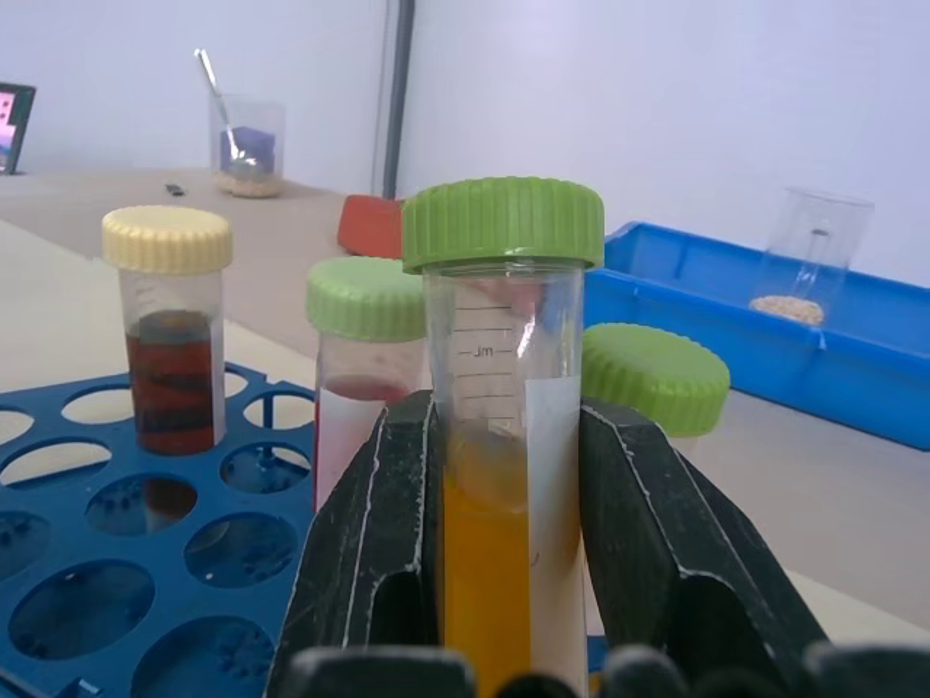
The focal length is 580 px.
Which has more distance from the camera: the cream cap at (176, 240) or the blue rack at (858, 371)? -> The blue rack
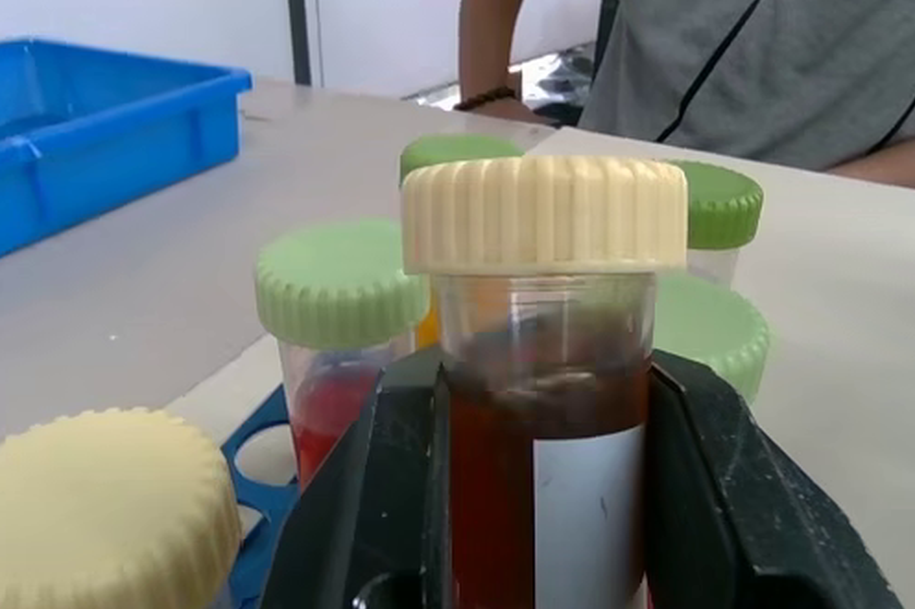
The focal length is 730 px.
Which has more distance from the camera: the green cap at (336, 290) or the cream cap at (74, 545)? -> The green cap
